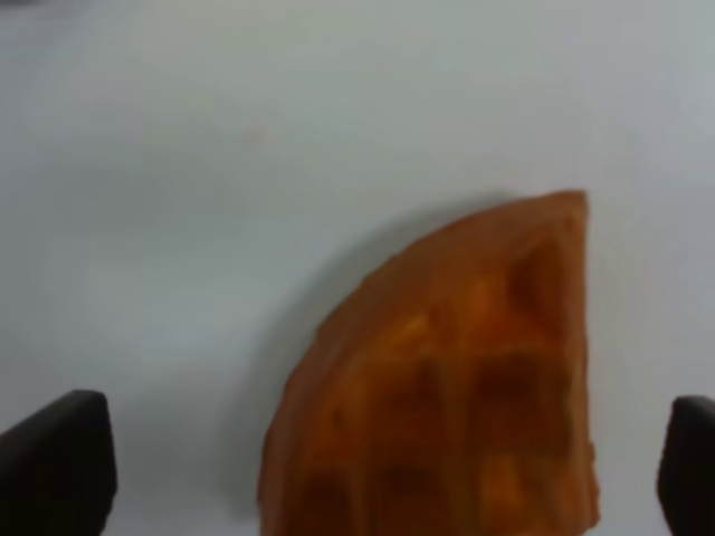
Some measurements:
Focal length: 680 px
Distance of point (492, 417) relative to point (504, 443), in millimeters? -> 7 mm.
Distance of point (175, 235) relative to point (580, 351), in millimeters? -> 100 mm.
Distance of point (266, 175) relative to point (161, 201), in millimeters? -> 27 mm.
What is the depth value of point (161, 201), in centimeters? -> 16.9 cm.
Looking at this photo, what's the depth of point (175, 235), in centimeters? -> 17.0 cm.
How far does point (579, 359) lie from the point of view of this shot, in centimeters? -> 15.0 cm.
